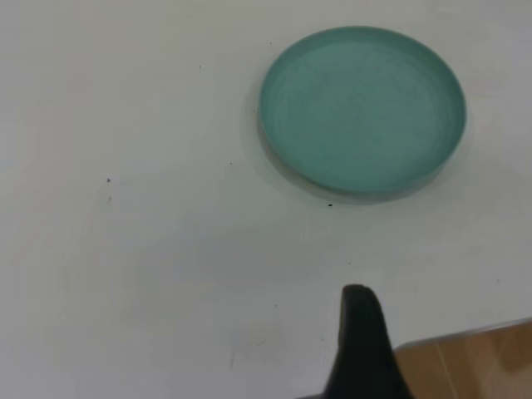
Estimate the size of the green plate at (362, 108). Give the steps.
Real size: about 20.0 cm
Edge pixels: (259, 109), (465, 109)
Apparent size = 465 - 259 = 206 px
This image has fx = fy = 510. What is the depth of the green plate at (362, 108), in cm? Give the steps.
Depth = focal length * real size / apparent size = 510 * 20.0 / 206 = 49.5 cm
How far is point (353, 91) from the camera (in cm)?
52.4
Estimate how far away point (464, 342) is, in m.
0.41
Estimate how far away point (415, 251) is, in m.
0.45
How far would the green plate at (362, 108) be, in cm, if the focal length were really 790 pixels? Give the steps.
Depth = focal length * real size / apparent size = 790 * 20.0 / 206 = 76.7 cm
